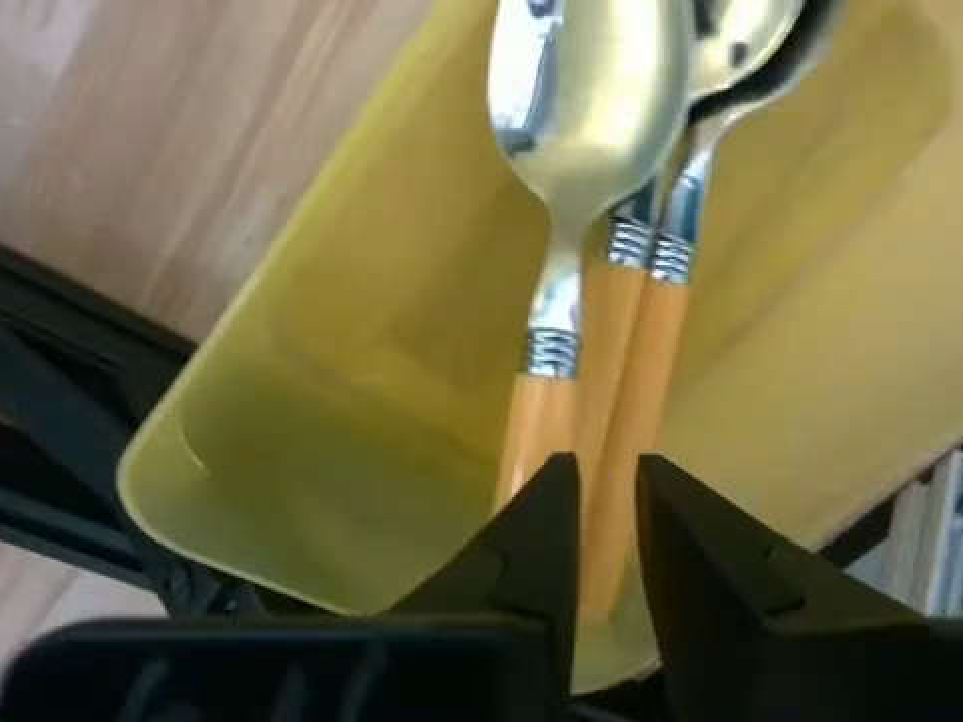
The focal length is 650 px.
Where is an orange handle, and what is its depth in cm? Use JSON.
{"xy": [540, 408], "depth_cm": 12.6}
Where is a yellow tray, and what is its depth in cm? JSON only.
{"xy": [309, 464], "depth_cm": 16.7}
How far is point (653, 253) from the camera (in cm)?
14.0
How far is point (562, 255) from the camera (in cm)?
12.8
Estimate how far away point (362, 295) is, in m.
0.171
